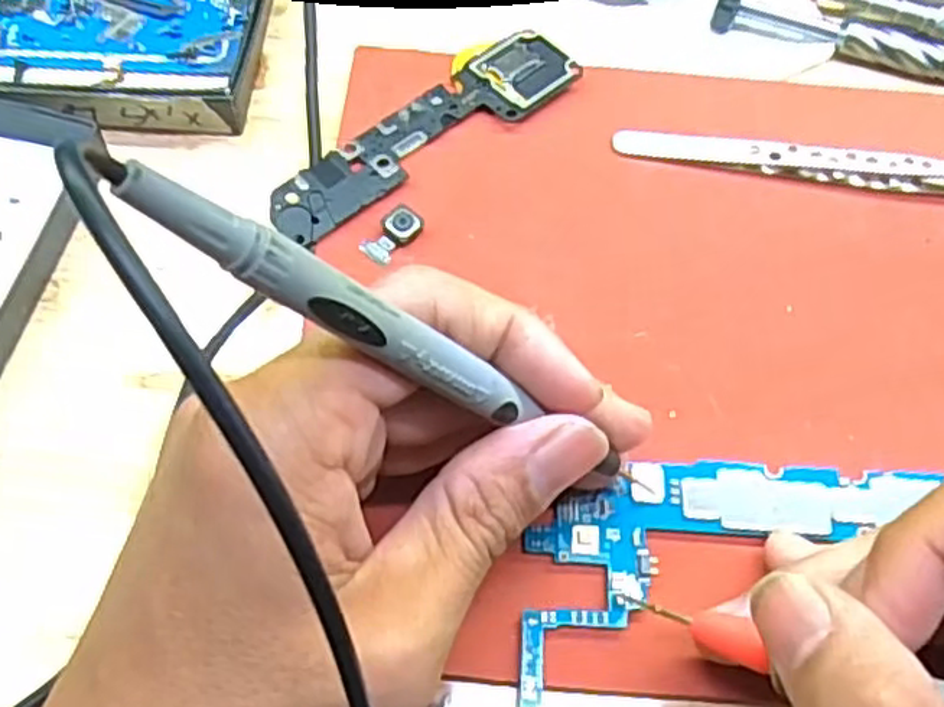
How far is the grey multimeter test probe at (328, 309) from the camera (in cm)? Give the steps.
Edges: (58, 145), (508, 423)
Actual size ≈ 10.2 cm
Apparent size = √((508 - 58)² + (423 - 145)²) = 529 px
Focal length ≈ 900 px
Depth = focal length · actual size / apparent size = 900 · 10.2 / 529 = 17.4 cm
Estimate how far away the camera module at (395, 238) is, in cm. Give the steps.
Edges: (415, 211), (371, 260)
Actual size ≈ 1.9 cm
Apparent size = √((415 - 371)² + (260 - 211)²) = 66 px
Depth = focal length · actual size / apparent size = 900 · 1.9 / 66 = 25.9 cm
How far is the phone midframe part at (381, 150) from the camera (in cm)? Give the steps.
Edges: (272, 223), (560, 49)
Actual size ≈ 10.5 cm
Apparent size = √((560 - 272)² + (223 - 49)²) = 336 px
Depth = focal length · actual size / apparent size = 900 · 10.5 / 336 = 28.1 cm
